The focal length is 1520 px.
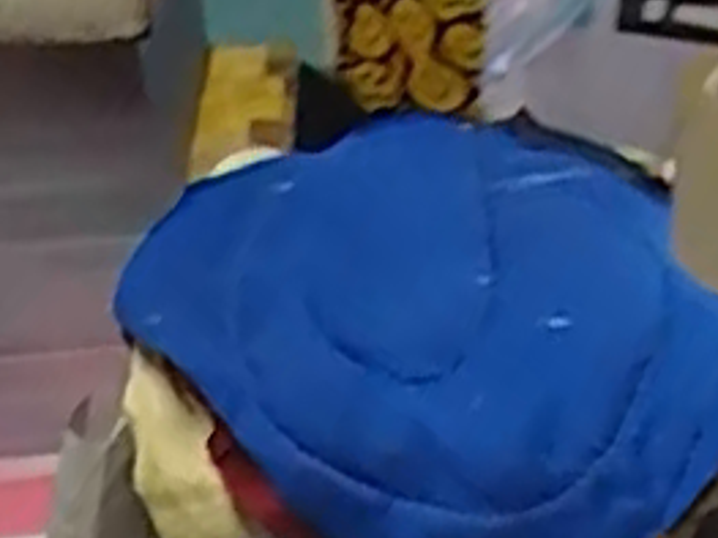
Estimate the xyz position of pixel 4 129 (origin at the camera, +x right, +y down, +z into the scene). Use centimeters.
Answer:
(-14.3, -5.6, 62.9)

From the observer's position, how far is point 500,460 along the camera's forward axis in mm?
382

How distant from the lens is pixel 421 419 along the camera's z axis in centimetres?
38.9

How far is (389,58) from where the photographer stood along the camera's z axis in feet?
4.622

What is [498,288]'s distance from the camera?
421 mm

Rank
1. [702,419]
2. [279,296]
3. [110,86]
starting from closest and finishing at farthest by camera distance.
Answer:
1. [702,419]
2. [279,296]
3. [110,86]

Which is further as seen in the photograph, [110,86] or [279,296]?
[110,86]

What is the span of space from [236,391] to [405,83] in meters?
1.042

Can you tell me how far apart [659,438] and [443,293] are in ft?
0.254

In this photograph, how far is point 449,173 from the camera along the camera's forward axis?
0.470 metres

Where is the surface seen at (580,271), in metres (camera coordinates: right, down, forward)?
(0.061, 0.001, 0.418)

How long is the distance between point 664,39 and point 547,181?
0.602 metres

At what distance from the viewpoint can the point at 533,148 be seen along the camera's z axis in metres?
0.486

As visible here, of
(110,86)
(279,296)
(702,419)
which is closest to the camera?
(702,419)

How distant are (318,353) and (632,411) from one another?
8.4cm

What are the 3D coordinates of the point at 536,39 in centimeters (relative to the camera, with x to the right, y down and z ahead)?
(13.7, -17.7, 116.5)

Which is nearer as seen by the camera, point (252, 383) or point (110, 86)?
point (252, 383)

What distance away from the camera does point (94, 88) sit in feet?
2.035

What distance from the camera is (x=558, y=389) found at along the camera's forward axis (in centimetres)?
39.1

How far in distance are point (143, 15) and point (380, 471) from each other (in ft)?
0.768

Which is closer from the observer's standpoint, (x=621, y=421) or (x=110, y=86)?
(x=621, y=421)

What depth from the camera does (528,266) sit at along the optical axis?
1.394ft

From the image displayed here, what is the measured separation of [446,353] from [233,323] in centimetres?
5.8
